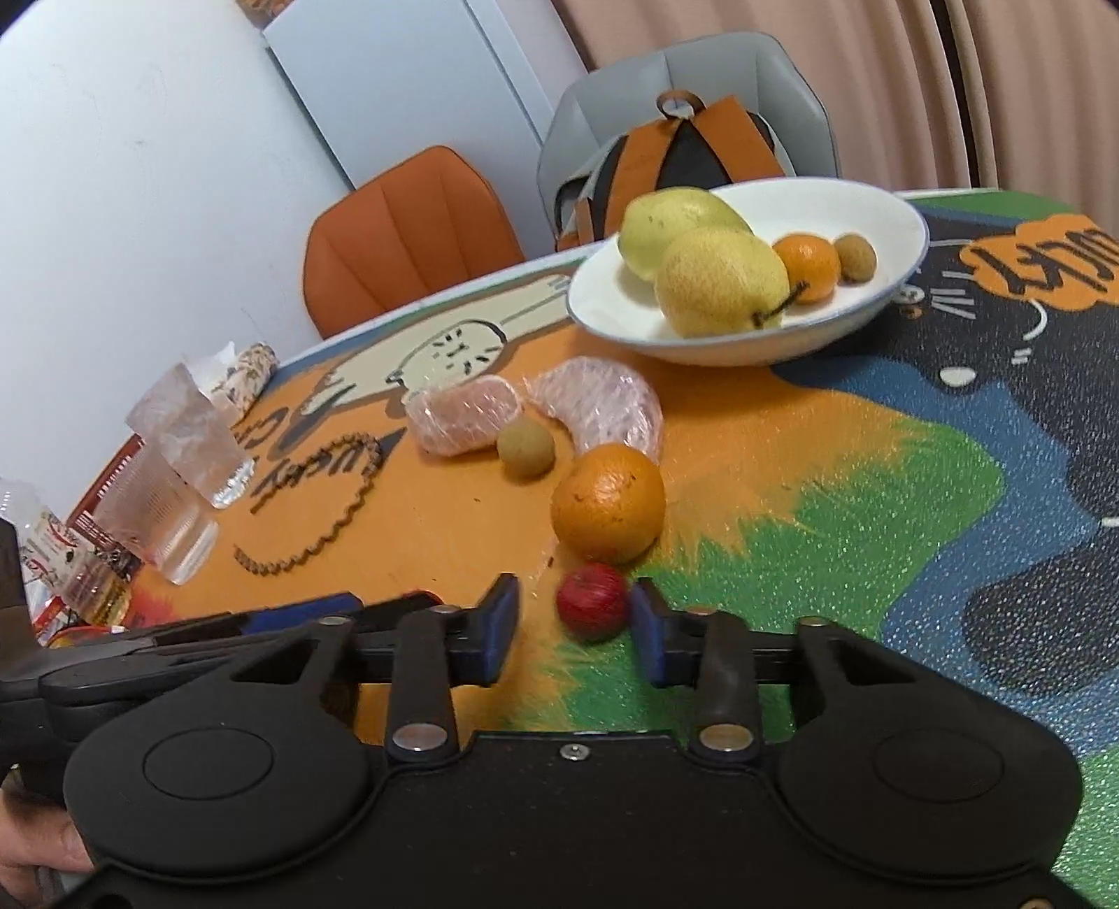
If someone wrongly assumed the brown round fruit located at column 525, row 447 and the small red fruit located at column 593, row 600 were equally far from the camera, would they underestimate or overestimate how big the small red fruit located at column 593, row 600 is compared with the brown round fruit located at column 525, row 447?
overestimate
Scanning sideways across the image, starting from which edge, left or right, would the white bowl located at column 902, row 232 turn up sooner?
right
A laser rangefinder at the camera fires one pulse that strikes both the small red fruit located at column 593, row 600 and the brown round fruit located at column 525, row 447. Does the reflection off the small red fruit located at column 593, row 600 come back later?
no
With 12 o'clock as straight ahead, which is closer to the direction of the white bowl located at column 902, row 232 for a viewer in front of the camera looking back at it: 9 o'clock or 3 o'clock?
9 o'clock
